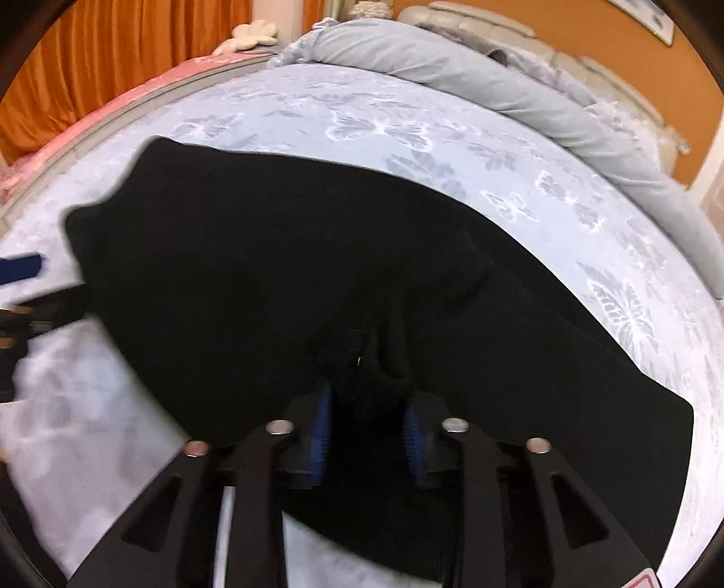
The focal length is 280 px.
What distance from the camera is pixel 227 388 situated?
12.1cm

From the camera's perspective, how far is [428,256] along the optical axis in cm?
16.9

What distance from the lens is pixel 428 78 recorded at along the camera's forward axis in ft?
1.98

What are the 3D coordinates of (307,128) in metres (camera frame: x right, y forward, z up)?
(-0.075, 0.315, 0.233)

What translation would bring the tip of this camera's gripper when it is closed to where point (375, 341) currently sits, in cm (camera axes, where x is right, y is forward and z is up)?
(0.5, 0.6, 1.9)

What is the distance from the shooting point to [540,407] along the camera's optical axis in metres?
0.13

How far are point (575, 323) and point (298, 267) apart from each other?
0.20 m

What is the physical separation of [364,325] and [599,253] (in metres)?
0.32

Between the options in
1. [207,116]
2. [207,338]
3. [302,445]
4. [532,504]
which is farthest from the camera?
[207,116]

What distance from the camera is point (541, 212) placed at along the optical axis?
270mm

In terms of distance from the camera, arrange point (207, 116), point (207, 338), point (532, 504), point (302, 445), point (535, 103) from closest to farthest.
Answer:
1. point (532, 504)
2. point (302, 445)
3. point (207, 338)
4. point (207, 116)
5. point (535, 103)

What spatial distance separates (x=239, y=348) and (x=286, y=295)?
3.9cm

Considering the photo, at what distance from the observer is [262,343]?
0.13 metres

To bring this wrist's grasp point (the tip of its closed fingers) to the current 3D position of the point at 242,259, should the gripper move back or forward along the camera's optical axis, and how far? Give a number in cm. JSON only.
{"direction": "forward", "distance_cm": 3.0}

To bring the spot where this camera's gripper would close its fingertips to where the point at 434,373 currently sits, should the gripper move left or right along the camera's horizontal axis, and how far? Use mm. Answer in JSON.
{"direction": "right", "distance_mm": 34}

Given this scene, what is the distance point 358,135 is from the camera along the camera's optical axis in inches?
12.37

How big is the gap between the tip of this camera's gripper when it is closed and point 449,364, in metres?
0.04

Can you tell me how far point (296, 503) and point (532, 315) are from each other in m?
0.17

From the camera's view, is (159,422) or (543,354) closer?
(159,422)

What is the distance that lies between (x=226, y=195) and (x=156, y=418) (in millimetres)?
164

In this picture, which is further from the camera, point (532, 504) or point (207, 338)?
point (207, 338)

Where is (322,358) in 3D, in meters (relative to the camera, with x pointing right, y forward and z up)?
(-0.020, 0.132, -0.026)

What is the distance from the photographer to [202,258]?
157 mm

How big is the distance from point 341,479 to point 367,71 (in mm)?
971

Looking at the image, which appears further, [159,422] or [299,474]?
[159,422]

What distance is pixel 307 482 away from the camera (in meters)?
0.06

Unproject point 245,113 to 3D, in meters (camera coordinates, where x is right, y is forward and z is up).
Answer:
(-0.194, 0.350, 0.312)
